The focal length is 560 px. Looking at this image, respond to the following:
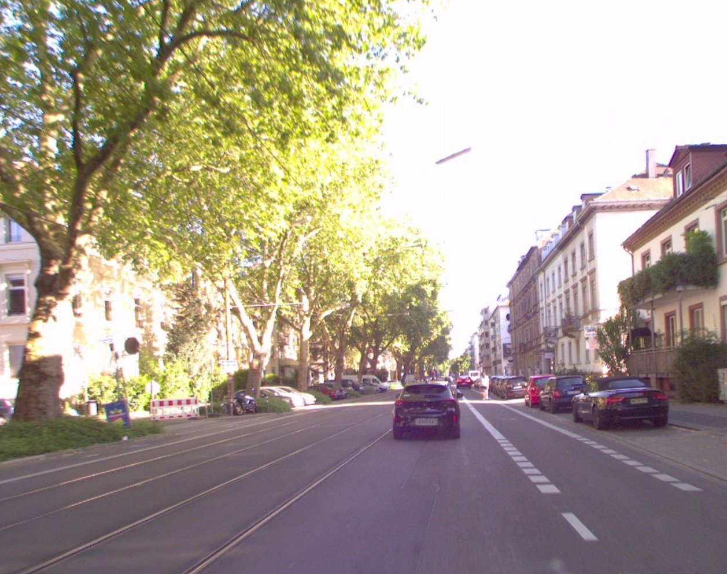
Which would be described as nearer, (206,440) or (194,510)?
(194,510)

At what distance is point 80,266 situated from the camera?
61.5ft

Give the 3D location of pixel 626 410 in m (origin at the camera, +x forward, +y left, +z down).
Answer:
(13.23, -6.68, 3.07)

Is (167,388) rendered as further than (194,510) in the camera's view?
Yes

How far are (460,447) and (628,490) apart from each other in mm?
5364

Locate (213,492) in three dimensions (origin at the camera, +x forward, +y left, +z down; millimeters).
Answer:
(7925, 2097, 2889)

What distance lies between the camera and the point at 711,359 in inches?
690

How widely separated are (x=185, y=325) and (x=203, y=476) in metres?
33.4

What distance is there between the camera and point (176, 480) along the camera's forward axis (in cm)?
925

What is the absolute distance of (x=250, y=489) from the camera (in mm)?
7737

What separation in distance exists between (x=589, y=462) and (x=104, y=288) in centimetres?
3661

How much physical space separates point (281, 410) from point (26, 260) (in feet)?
53.5

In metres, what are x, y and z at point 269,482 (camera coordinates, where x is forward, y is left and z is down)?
(8.47, 1.40, 2.96)

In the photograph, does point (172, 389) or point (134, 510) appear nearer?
point (134, 510)

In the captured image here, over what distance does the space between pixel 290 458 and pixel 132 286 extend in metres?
34.1

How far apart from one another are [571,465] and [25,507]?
806cm

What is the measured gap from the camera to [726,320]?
19.2 m

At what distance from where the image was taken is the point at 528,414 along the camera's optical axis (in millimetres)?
21533

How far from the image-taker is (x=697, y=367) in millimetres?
18157

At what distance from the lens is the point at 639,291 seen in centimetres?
2379

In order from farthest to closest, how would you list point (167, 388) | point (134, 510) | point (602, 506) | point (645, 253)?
point (167, 388) > point (645, 253) > point (134, 510) > point (602, 506)

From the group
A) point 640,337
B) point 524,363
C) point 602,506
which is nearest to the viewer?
point 602,506

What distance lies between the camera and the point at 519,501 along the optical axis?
6321mm
